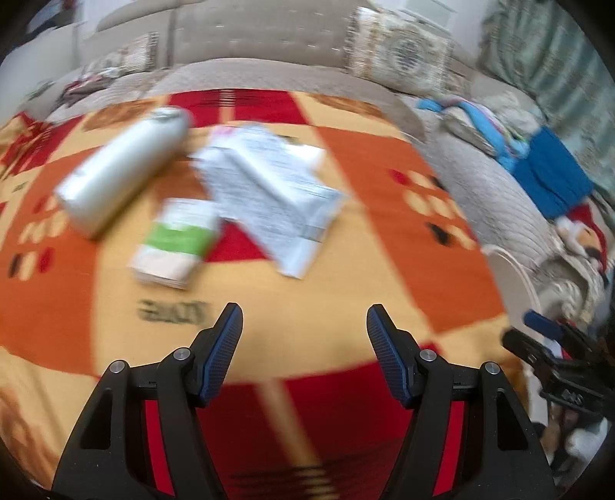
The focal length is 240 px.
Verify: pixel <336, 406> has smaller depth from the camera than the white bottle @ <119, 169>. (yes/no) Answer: Yes.
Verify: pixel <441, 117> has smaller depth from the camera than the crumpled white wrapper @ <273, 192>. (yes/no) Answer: No.
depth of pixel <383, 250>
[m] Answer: 0.214 meters.
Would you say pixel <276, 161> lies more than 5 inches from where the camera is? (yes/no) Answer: Yes.
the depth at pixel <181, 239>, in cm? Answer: 16.2 centimeters.
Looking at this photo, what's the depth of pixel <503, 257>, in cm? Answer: 36.8 centimeters.
